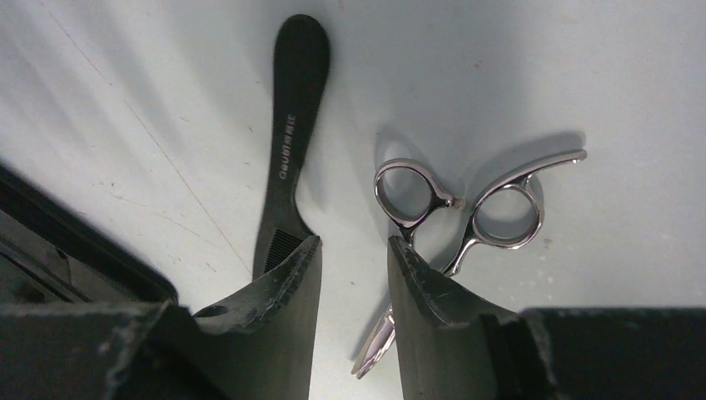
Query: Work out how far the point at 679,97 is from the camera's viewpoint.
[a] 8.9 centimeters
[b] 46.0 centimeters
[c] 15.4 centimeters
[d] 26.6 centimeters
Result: [a] 8.9 centimeters
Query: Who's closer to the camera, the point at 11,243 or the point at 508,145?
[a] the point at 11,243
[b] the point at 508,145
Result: [b] the point at 508,145
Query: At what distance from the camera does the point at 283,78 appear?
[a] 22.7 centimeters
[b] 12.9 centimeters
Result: [b] 12.9 centimeters
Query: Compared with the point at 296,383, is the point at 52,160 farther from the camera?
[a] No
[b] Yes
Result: [b] Yes
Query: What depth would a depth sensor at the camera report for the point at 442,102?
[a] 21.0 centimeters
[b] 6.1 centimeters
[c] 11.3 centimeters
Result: [c] 11.3 centimeters
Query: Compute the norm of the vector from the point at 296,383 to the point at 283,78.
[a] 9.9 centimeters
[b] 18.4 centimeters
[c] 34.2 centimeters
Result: [a] 9.9 centimeters
